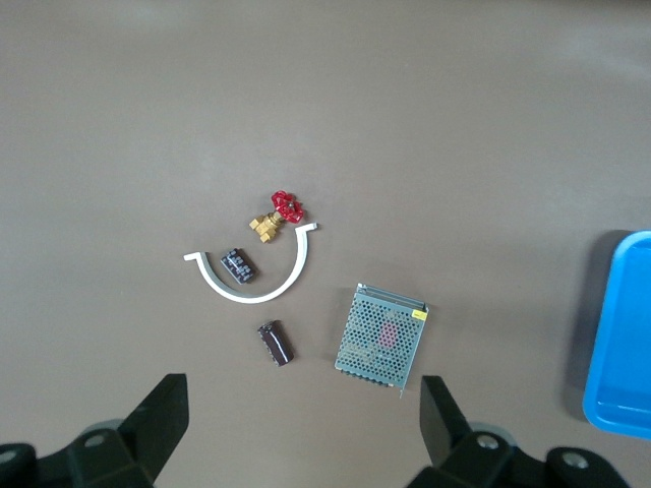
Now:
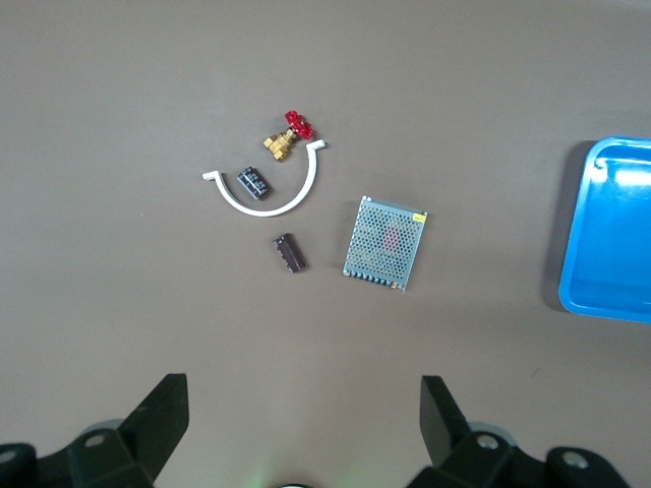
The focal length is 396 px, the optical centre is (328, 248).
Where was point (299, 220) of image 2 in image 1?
[288, 306]
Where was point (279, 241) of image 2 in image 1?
[265, 331]
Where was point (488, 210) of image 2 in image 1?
[500, 304]
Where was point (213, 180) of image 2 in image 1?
[195, 262]
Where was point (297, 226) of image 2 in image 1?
[285, 312]
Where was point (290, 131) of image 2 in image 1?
[278, 214]
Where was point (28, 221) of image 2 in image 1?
[4, 295]
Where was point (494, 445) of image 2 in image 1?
on the gripper
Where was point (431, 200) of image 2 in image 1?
[435, 291]
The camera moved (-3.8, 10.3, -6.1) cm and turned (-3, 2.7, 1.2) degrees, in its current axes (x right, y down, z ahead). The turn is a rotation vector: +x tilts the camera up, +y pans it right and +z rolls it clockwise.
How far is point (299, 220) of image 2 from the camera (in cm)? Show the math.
Match in image 1: (288, 306)
Lens distortion: small
Corrected for the turn = (288, 306) rotated by (3, -2.7, -1.2) degrees = (270, 286)
Parallax in y = 286 - 220 = 66 px
Pixels from centre = 286 - 248 = 38 px
Depth = (focal length * move down - pixels from centre * move ahead) / parallax = (396 * 10.3 - 38 * (-6.1)) / 66 = (4078.8 - (-231.8)) / 66 = 4310.6 / 66 = 65.3 cm
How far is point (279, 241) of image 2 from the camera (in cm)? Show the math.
Match in image 1: (265, 331)
Lens distortion: small
Corrected for the turn = (265, 331) rotated by (3, -2.7, -1.2) degrees = (248, 312)
Parallax in y = 312 - 241 = 71 px
Pixels from centre = 312 - 248 = 64 px
Depth = (focal length * move down - pixels from centre * move ahead) / parallax = (396 * 10.3 - 64 * (-6.1)) / 71 = (4078.8 - (-390.4)) / 71 = 4469.2 / 71 = 62.9 cm
